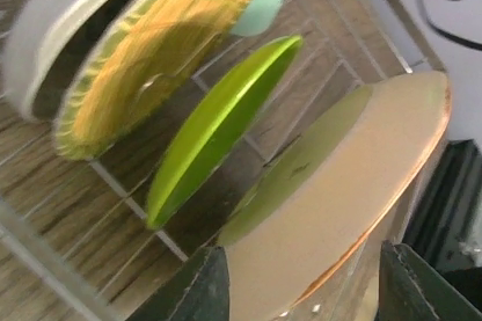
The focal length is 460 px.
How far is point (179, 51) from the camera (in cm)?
30.8
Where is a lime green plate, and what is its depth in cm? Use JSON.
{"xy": [218, 123], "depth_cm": 21.8}
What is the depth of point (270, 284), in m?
0.197
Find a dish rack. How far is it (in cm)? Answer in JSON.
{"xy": [68, 218], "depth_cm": 28.1}
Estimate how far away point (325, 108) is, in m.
0.507
